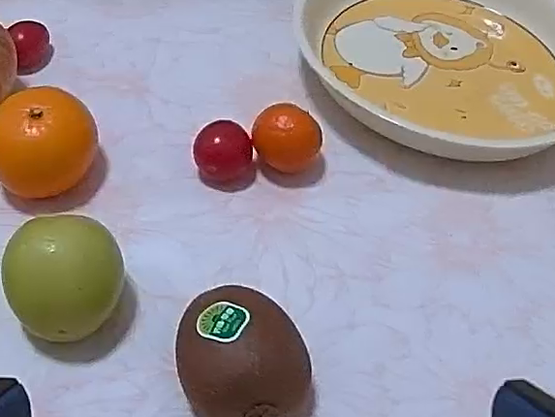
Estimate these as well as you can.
> Filling the blank in 'the brown kiwi is to the ___ of the green apple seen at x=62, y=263', which word makes it true, left or right?
right
> In a horizontally flipped copy of this photo, is the green apple to the left or right of the brown kiwi?
right
> A caption banner slides in from one edge of the photo. From which edge, top or bottom, must it come to cover the orange seen at x=41, y=136 before the brown kiwi?
top
> Viewed upside down, would the brown kiwi look lower in the photo than the orange seen at x=41, y=136?
no
